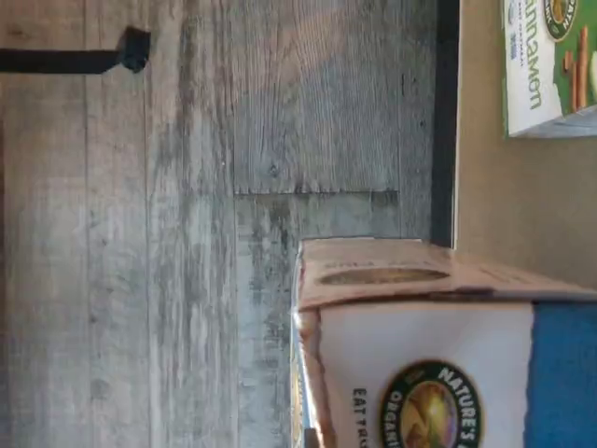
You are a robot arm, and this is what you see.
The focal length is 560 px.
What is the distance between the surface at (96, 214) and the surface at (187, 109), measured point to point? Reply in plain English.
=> The surface at (187, 109) lies at a distance from the surface at (96, 214) of about 11.1 cm.
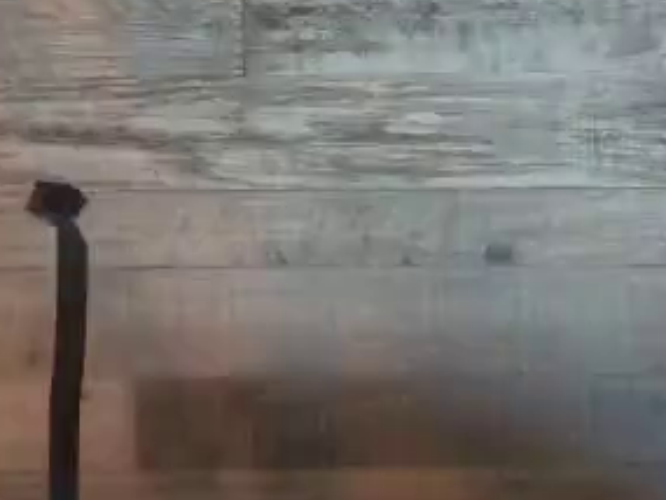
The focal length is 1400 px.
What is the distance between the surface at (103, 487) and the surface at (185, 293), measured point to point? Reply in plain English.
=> The surface at (185, 293) lies at a distance from the surface at (103, 487) of about 12.6 cm.
